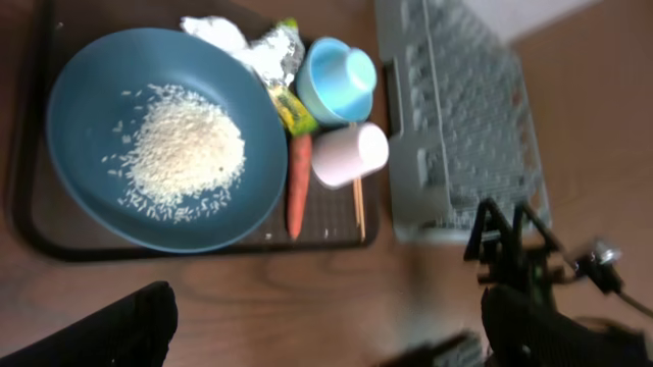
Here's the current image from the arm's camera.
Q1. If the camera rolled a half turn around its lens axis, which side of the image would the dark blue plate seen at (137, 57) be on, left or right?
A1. Right.

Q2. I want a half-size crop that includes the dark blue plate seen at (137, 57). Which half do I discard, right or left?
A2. Right.

